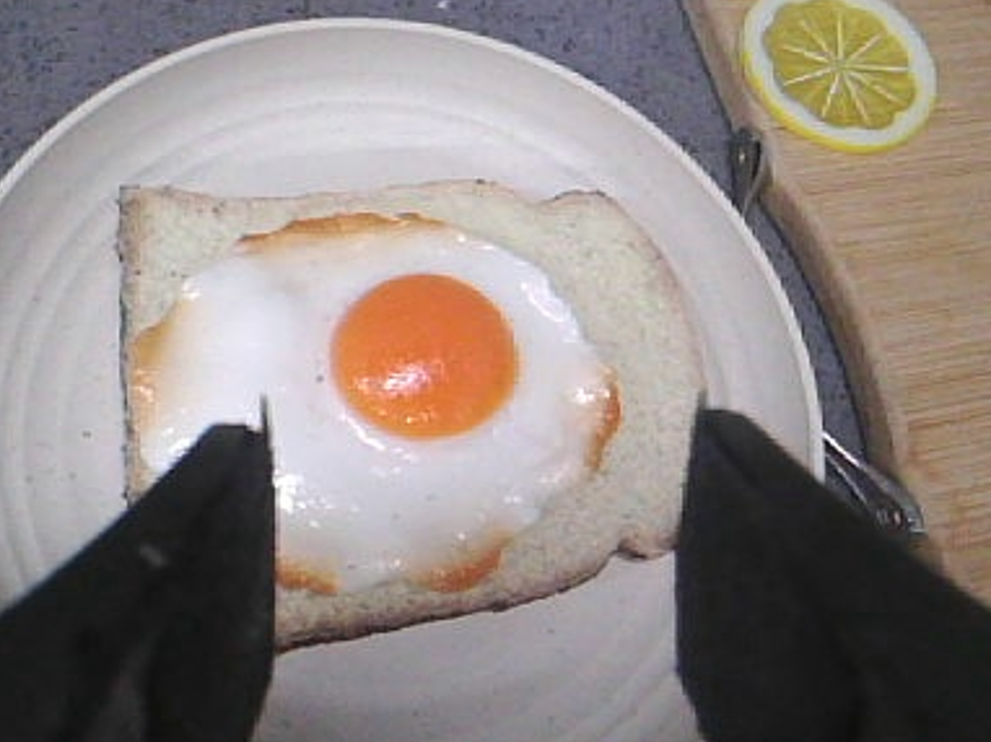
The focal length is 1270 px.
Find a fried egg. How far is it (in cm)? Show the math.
Location: (434, 390)
Endpoints: (218, 258), (525, 526)
Apparent size = sqrt((525 - 218)^2 + (526 - 258)^2) = 408 px
Physical size ≈ 9.0 cm
Depth = focal length * physical size / apparent size = 1270 * 9.0 / 408 = 28.0 cm
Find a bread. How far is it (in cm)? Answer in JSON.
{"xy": [603, 260], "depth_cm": 31.1}
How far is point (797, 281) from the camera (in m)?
0.342
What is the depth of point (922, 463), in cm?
30.6
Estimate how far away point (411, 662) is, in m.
0.275
